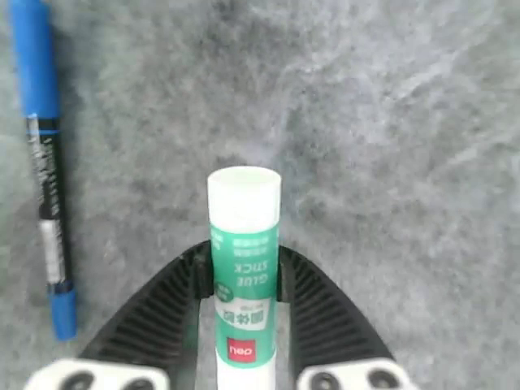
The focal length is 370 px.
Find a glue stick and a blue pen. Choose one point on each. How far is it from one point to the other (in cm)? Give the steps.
Glue stick: at (244, 288), depth ≈ 11.6 cm
Blue pen: at (29, 14), depth ≈ 12.5 cm
Offset in the image plane ≈ 11.8 cm
Depth offset = 12.5 - 11.6 = 0.9 cm
Straight-line distance = sqrt(offset in the image plane^2 + depth offset^2) = sqrt(11.8^2 + 0.9^2) = 11.8 cm
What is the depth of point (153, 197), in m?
0.15
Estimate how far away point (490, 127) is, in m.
0.14
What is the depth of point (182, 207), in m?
0.16
